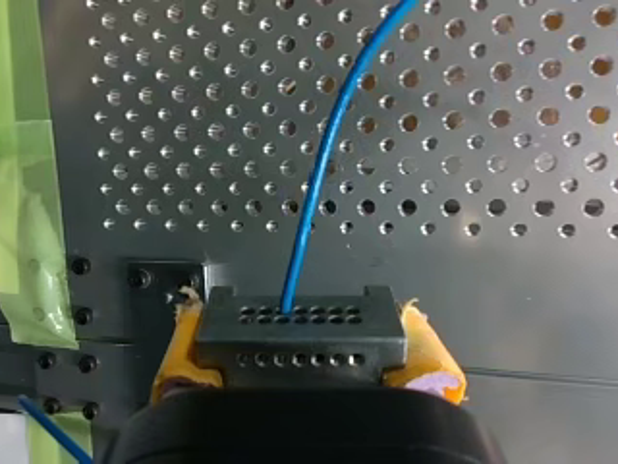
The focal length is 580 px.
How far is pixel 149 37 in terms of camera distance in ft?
1.015

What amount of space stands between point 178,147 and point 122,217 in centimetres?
5.4

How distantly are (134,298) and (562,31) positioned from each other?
25.3 centimetres

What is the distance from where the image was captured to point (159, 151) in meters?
0.317

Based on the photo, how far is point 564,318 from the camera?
270 millimetres

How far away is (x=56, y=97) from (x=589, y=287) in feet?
0.968

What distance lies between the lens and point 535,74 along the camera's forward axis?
10.25 inches

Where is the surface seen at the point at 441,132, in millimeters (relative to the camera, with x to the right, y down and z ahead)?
(61, -46, 274)

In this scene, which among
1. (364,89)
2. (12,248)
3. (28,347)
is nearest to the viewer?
(364,89)

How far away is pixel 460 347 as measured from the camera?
0.935ft

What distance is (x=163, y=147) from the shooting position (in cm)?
31.6

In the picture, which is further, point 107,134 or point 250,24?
point 107,134

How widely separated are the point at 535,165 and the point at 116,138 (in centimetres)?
21.9

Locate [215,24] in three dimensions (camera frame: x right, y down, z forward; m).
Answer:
(-0.048, -0.106, 0.298)

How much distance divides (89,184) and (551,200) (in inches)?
9.60

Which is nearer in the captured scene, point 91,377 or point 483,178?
point 483,178

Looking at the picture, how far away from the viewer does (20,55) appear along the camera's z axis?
0.332 meters

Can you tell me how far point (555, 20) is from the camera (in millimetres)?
256

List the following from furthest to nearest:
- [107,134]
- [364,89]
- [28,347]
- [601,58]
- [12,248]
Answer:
[28,347] > [12,248] > [107,134] > [364,89] > [601,58]

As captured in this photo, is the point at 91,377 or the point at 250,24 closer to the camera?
the point at 250,24

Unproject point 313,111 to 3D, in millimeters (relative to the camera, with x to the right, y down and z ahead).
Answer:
(2, -60, 290)

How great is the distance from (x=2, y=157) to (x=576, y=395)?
0.338 meters

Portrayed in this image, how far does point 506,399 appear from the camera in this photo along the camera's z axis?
0.282m
